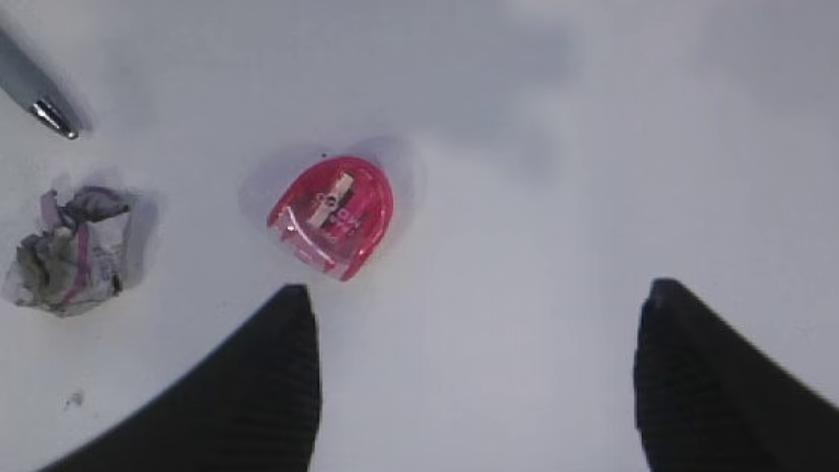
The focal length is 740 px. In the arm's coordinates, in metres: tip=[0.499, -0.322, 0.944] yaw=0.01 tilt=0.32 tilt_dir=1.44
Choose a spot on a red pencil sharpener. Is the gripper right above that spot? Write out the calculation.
Red pencil sharpener: at (332, 217)
Going straight down, the gripper lands at: (447, 171)
Gap right in the picture ≈ -0.041 m
Gap up in the picture ≈ -0.013 m
Picture right, in the arm's axes = (cos(yaw), sin(yaw)) = (cos(0.01), sin(0.01)) = (1.000, 0.010)
Picture up, in the arm's axes = (-sin(yaw), cos(yaw)) = (-0.010, 1.000)
Move = gap right × picture right + gap up × picture up = -0.041 × (1.000, 0.010) + (-0.013) × (-0.010, 1.000) = (-0.041, -0.013) m
New position = tip + move = (0.499, -0.322) + (-0.041, -0.013) = (0.458, -0.335) m
Length of the move = √((-0.041)² + (-0.013)²) = 0.043 m
Lined up (within 0.02 m)? 0.043 ≥ 0.02, so no
